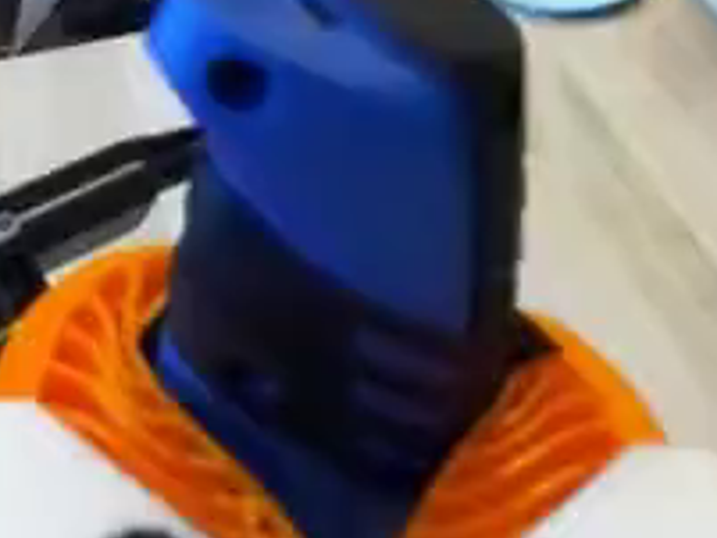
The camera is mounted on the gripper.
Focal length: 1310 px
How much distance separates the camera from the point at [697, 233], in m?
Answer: 0.71
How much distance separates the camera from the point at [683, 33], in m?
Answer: 0.86
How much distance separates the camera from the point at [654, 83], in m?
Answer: 0.82
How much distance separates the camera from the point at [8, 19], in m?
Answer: 1.08
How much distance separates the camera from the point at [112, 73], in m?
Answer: 0.87
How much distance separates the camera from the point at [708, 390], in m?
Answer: 0.63
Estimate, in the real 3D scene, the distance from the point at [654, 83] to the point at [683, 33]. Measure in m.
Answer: 0.06
